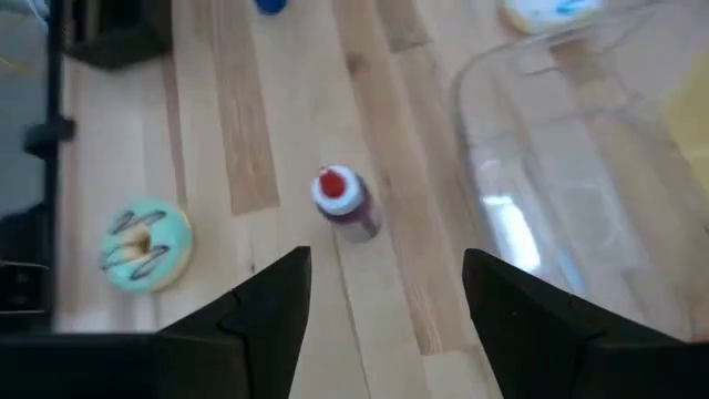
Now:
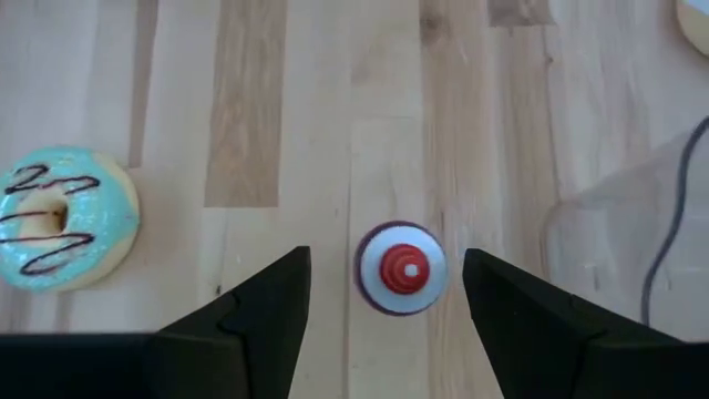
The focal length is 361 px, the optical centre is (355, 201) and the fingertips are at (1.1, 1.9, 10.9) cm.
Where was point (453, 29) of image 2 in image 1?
[369, 61]
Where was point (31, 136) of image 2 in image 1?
[118, 200]
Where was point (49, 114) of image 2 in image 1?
[123, 185]
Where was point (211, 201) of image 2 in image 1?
[236, 212]
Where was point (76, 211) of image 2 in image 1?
[155, 233]
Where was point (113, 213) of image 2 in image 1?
[177, 231]
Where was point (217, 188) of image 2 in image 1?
[238, 204]
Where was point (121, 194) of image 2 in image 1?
[179, 220]
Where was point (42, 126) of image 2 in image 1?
[120, 194]
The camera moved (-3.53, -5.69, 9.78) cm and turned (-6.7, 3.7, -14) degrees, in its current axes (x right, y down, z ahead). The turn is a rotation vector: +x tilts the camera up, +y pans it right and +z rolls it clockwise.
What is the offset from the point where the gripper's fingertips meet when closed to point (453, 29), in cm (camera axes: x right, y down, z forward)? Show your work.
In image 1: (369, 61)
Lens distortion: small
With the camera's turn undone = (369, 61) rotated by (6.7, -3.7, 14) degrees = (386, 16)
Shift in x = 386 − 453 = -67 px
Pixels from centre = 386 − 355 = 31 px
Depth = (focal length × move right − pixels from centre × move ahead) / shift = (361 × (-3.53) − 31 × 9.78) / (-67) = (-1274.33 − 303.18) / (-67) = -1577.51 / (-67) = 23.5 cm
Right of the camera ≈ 6.4 cm
Down from the camera ≈ -11.3 cm
Offset = (right, down, depth) − fingertips = (6.4, -11.3, 23.5) − (1.1, 1.9, 10.9) = (5.3, -13.2, 12.6) cm
Between the fingers? no
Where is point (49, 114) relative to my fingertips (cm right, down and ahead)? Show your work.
In image 1: (123, 185)
Lens distortion: small
With the camera's turn undone = (123, 185) rotated by (6.7, -3.7, 14) degrees = (100, 78)
Shift in x = 100 − 49 = 51 px
Pixels from centre = 100 − 355 = -255 px
Depth = (focal length × move right − pixels from centre × move ahead) / shift = (361 × (-3.53) − (-255) × 9.78) / 51 = (-1274.33 − (-2493.9)) / 51 = 1219.57 / 51 = 23.9 cm
Right of the camera ≈ -20.6 cm
Down from the camera ≈ -5.8 cm
Offset = (right, down, depth) − fingertips = (-20.6, -5.8, 23.9) − (1.1, 1.9, 10.9) = (-21.7, -7.7, 13.0) cm
Between the fingers? no
